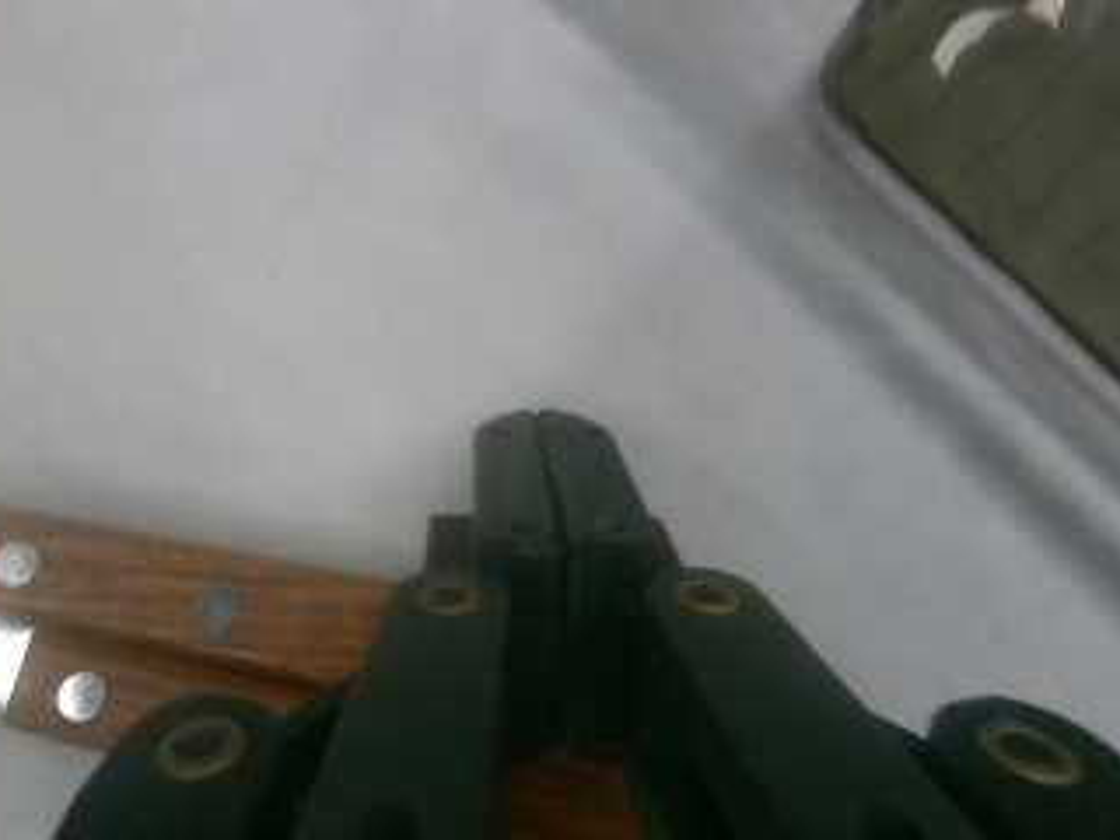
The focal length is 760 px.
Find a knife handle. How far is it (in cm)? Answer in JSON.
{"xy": [274, 617], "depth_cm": 9.8}
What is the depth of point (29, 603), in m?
0.099
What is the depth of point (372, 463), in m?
0.115
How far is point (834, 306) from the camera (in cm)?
12.0
